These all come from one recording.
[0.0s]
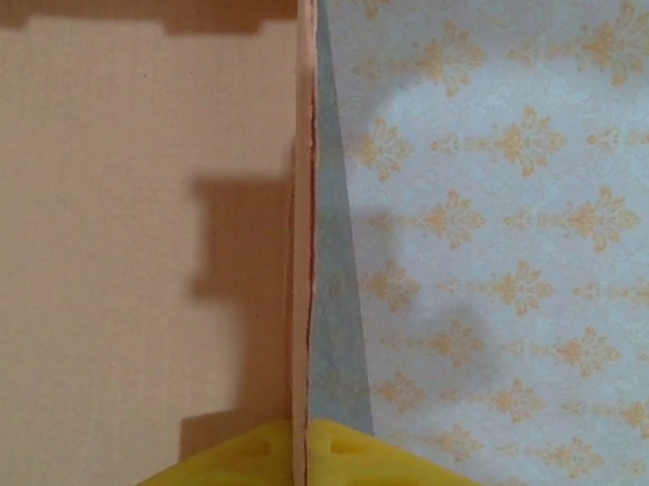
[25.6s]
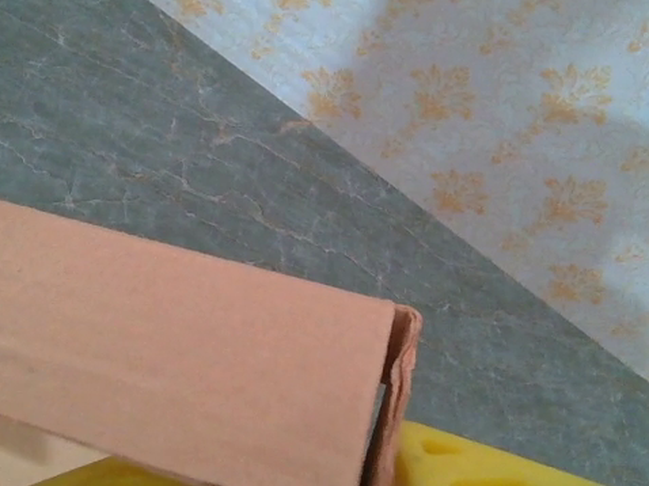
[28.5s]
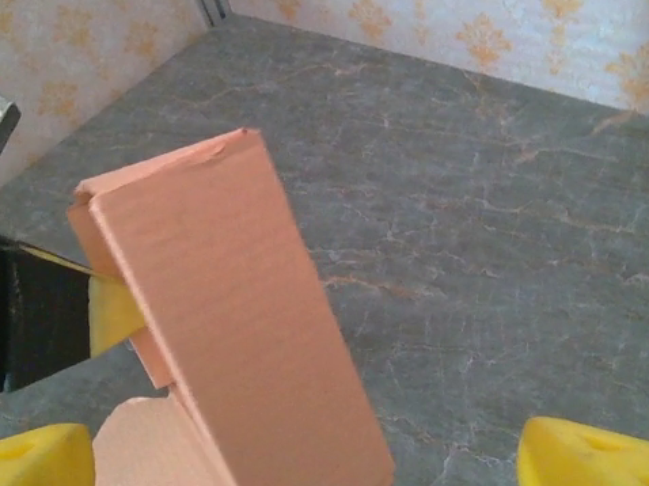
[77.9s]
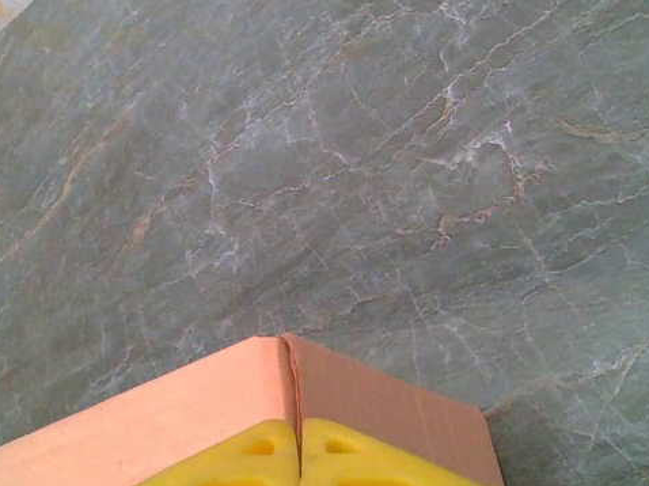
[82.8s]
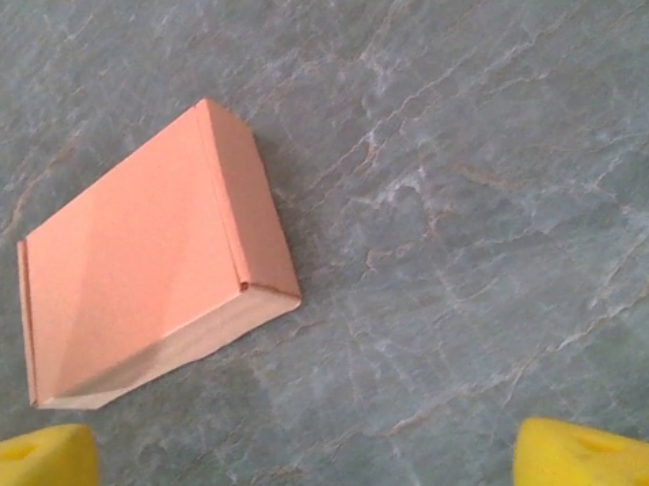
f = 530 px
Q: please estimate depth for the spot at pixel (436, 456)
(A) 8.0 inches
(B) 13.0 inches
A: (A)
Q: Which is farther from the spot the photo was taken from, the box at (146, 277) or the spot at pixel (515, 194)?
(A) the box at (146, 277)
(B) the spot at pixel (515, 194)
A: (A)
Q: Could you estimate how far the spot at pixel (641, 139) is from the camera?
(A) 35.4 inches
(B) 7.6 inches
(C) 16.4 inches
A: (B)
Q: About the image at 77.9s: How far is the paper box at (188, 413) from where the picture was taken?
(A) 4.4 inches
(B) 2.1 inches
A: (A)
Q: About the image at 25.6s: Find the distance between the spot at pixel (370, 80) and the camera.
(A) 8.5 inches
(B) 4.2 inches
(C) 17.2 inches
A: (C)
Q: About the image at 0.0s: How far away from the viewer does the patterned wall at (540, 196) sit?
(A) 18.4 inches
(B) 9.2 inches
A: (A)
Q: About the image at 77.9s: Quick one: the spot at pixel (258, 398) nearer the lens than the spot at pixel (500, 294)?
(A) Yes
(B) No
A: (A)
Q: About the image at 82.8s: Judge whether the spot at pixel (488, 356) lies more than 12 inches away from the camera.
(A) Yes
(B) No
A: (B)
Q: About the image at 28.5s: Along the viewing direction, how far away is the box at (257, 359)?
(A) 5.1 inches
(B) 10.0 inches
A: (A)
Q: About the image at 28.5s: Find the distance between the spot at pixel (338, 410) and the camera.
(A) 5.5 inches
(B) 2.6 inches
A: (A)
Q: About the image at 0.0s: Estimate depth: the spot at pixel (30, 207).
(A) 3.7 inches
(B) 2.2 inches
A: (A)
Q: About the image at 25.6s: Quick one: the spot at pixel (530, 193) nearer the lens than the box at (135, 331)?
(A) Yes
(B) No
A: (B)
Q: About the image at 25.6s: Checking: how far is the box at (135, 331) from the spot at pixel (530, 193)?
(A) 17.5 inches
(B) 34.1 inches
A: (A)
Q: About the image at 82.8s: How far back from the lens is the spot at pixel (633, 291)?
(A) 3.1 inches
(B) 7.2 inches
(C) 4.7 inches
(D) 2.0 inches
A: (B)
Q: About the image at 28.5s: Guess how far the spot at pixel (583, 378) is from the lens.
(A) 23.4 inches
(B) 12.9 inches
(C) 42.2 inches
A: (B)
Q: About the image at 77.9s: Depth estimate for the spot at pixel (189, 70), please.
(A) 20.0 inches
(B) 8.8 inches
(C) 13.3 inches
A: (C)
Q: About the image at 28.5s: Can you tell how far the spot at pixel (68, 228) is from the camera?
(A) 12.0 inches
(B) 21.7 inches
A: (B)
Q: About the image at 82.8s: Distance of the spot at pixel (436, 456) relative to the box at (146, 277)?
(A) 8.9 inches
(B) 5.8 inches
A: (B)
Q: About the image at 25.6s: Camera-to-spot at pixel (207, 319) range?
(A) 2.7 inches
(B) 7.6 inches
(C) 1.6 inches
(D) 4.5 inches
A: (A)
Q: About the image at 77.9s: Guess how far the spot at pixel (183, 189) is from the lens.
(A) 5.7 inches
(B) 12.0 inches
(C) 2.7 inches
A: (B)
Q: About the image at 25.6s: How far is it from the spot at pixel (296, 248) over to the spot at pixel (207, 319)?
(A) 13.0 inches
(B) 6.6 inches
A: (A)
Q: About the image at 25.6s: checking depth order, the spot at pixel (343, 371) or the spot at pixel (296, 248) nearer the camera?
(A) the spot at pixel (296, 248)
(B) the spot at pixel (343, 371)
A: (B)
